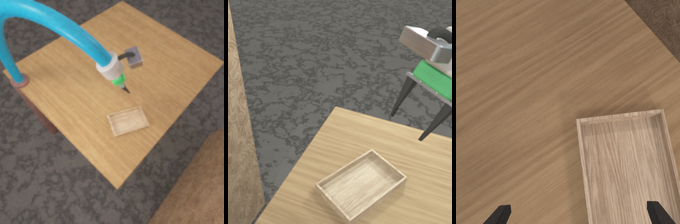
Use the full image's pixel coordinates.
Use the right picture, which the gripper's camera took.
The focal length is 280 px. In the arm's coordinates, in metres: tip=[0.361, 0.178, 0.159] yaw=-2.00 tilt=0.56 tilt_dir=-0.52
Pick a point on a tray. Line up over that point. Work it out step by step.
Tray: at (628, 168)
Spot straight below the gripper: (578, 200)
Gap right in the image ≈ 0.063 m
Gap up in the image ≈ 0.038 m
Image right, in the arm's axes = (cos(yaw), sin(yaw)) = (cos(-2.00), sin(-2.00)) = (-0.416, -0.909)
Image up, in the arm's axes = (-sin(yaw), cos(yaw)) = (0.909, -0.416)
Move = gap right * image right + gap up * image up = 0.063 * (-0.416, -0.909) + 0.038 * (0.909, -0.416) = (0.008, -0.073) m
New position = tip + move = (0.361, 0.178) + (0.008, -0.073) = (0.369, 0.105) m
Length of the move = sqrt(0.008^2 + (-0.073)^2) = 0.073 m
Lined up already (within 0.02 m)? 0.073 >= 0.02, so no
